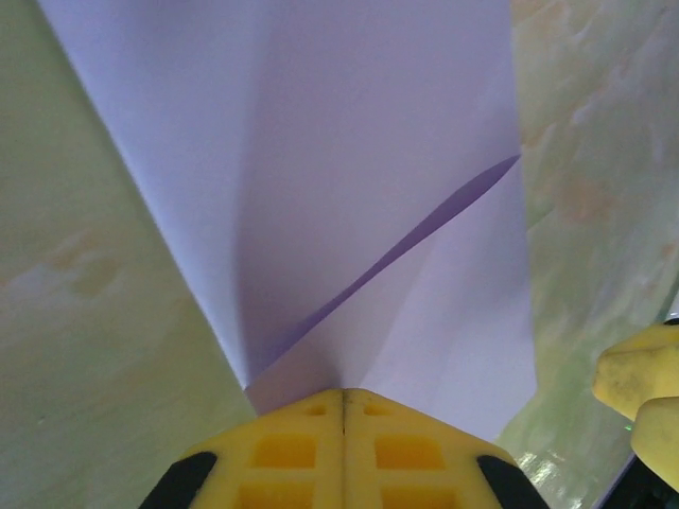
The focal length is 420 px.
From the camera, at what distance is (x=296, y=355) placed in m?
0.09

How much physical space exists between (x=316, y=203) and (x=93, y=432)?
56mm

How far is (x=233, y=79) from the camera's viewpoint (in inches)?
2.69

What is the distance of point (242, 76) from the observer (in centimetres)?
6.9

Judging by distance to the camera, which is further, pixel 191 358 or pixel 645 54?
pixel 645 54

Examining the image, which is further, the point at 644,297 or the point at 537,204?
the point at 644,297

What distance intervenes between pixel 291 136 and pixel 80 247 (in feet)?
0.13

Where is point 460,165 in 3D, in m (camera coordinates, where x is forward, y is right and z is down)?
(0.107, 0.031, -0.023)

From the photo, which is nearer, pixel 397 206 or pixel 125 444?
pixel 125 444

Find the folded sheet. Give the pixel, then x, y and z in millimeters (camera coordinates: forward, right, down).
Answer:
(350,159), at (86, 2, -20)

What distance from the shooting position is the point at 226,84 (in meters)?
0.07

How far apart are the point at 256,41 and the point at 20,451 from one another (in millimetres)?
74

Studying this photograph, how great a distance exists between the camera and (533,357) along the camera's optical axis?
0.16 meters

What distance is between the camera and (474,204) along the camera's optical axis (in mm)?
114

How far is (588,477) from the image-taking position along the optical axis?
0.780 feet

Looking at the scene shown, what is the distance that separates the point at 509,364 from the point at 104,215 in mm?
136

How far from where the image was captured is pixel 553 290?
15.4 cm

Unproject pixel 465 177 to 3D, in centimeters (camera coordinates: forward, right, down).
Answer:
(10.9, 3.3, -2.0)
